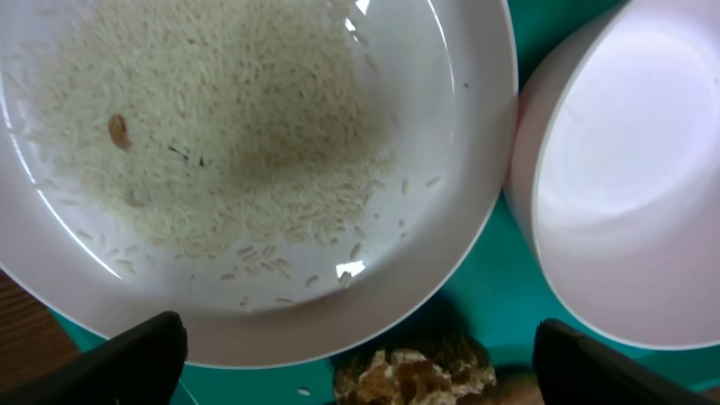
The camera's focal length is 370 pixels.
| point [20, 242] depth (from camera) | 13 cm |
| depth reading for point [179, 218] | 14 cm |
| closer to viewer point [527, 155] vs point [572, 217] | Point [527, 155] |
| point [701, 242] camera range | 14 cm |
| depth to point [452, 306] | 17 cm |
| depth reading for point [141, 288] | 15 cm |
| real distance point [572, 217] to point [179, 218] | 16 cm |
